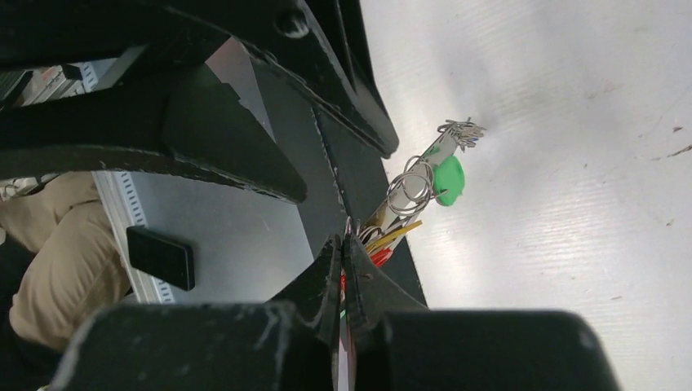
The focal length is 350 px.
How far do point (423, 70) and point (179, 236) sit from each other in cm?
45.5

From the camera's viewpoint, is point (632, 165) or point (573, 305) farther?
point (573, 305)

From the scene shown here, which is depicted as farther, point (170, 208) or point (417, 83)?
point (170, 208)

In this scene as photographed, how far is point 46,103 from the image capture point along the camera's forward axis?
10.1 centimetres

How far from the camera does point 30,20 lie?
74mm

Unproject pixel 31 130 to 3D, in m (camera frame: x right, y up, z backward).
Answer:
(-0.086, 0.018, -0.095)

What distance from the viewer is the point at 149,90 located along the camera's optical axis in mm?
130

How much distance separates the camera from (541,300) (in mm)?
325

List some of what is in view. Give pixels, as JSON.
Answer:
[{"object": "green key", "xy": [447, 179]}]

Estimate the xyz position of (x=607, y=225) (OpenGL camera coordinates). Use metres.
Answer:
(0.216, -0.022, -0.289)

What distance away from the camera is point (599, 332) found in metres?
0.308

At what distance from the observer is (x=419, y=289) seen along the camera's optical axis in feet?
1.255

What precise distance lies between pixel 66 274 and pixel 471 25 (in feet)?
2.712

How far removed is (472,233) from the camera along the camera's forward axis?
1.127ft

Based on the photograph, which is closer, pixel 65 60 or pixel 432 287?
pixel 65 60

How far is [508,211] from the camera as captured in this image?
12.75 inches

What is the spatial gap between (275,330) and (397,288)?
6.1 cm

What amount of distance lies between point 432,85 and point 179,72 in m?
0.247
